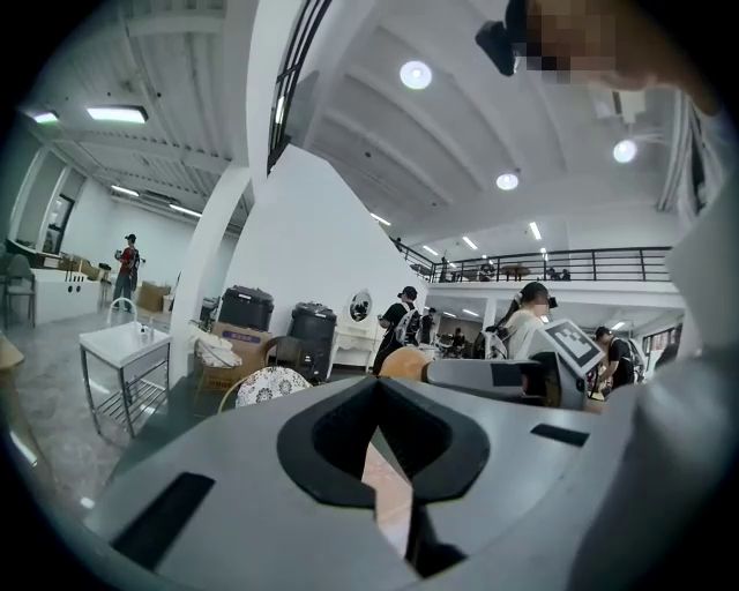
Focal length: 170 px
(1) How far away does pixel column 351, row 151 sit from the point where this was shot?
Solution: It's roughly 4.68 m from the lens.
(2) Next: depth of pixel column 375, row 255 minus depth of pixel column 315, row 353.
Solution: The gap is 1.33 m.
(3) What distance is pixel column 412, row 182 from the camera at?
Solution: I'd estimate 5.46 m.
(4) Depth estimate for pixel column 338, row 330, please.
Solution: It's about 2.63 m away.
